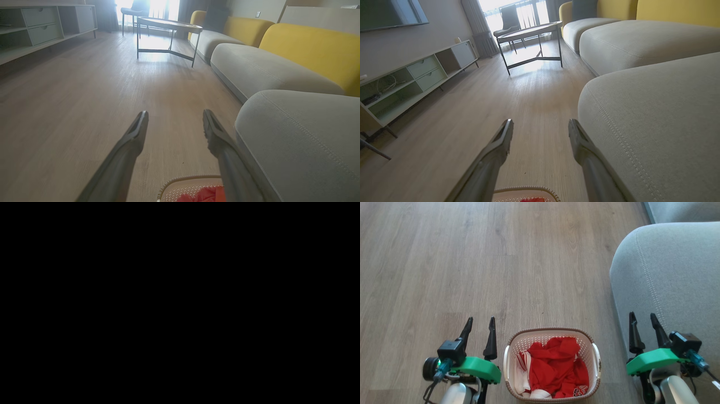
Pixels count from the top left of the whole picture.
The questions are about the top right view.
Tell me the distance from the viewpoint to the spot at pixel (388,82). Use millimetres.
1299 millimetres
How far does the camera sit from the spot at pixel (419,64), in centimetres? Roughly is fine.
144 centimetres
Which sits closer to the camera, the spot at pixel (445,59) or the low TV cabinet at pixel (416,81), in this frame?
the low TV cabinet at pixel (416,81)
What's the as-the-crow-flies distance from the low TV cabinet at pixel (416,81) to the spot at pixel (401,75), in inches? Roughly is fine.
6 inches
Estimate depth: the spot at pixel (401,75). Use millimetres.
1338 millimetres
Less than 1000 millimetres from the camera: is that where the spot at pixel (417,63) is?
no
